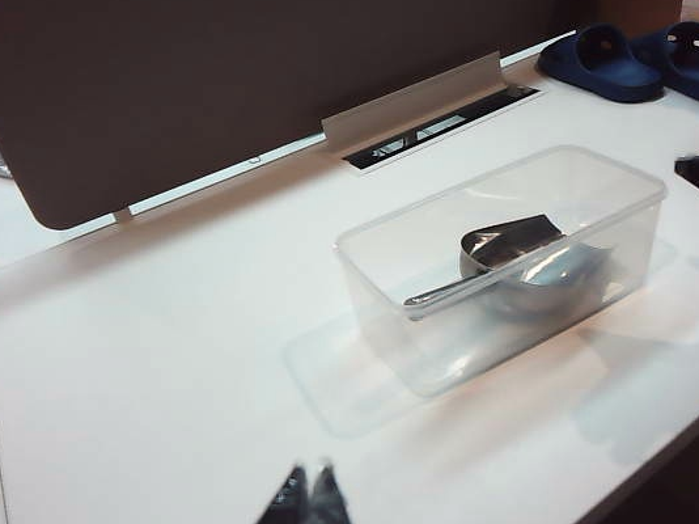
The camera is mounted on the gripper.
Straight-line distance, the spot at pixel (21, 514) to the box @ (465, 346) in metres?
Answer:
0.38
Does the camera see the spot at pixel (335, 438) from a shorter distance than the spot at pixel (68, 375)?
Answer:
Yep
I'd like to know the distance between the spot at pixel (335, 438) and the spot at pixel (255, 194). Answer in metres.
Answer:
0.48
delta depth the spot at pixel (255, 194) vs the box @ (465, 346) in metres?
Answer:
0.38
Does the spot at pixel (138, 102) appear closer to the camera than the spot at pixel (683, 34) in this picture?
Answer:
Yep
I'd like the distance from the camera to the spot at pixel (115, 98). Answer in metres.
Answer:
0.77
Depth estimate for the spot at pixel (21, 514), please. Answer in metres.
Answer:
0.48
